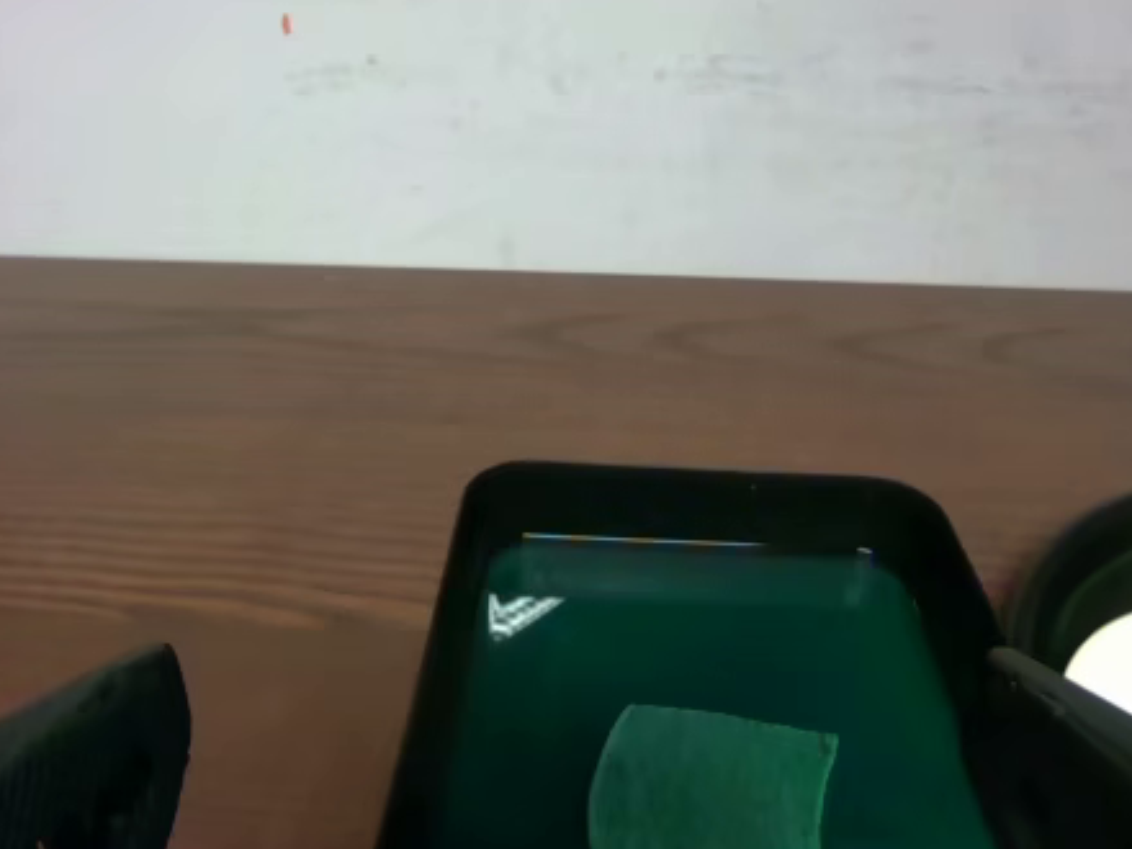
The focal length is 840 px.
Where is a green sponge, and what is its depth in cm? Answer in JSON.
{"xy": [711, 780], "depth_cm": 23.5}
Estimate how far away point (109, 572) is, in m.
0.340
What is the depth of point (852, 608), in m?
0.330
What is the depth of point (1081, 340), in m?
0.538
